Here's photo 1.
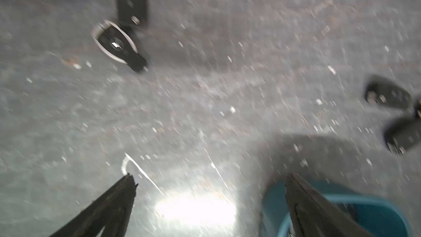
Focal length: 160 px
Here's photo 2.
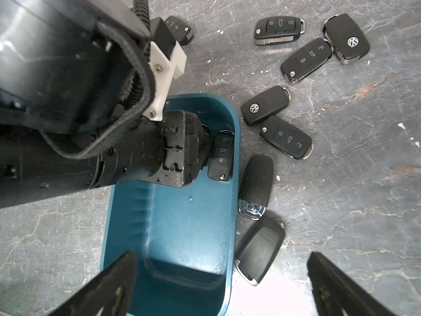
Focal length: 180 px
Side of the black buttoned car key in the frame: right.
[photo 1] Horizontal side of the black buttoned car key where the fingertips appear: left
